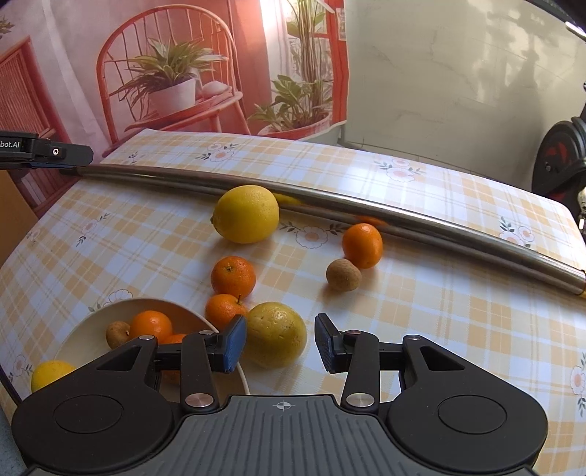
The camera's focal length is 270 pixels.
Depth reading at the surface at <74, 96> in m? 0.45 m.
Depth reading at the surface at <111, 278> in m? 0.27 m.
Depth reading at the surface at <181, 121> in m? 0.70 m.
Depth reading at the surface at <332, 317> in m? 0.21 m.
